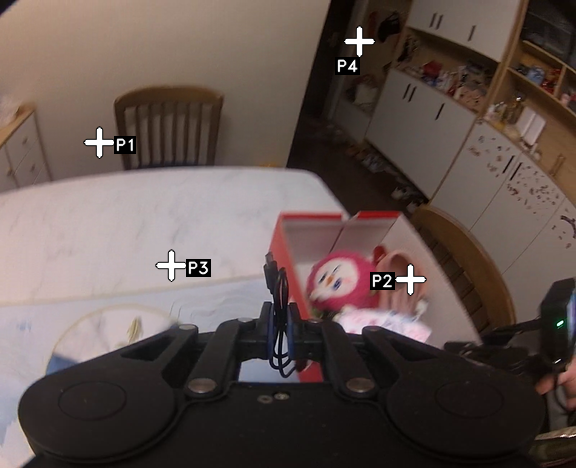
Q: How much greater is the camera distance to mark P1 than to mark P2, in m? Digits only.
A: 0.605
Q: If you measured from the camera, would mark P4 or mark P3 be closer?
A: mark P3
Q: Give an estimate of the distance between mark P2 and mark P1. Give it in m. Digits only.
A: 1.289
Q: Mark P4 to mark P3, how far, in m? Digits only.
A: 3.071
